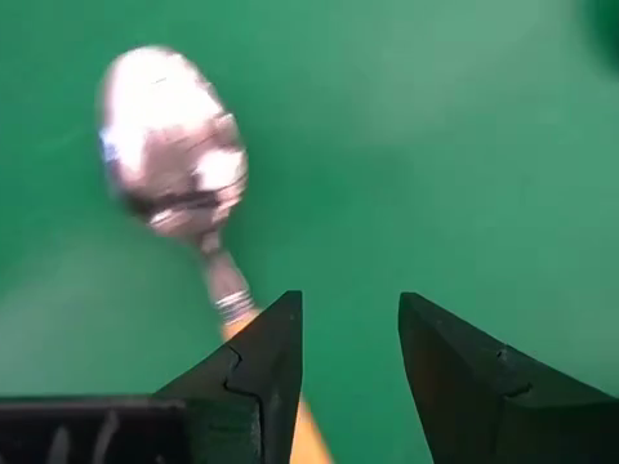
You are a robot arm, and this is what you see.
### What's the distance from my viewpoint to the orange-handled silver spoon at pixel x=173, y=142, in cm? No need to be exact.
12 cm

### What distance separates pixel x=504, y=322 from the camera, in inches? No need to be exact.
8 in

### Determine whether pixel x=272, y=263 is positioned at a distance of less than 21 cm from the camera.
yes

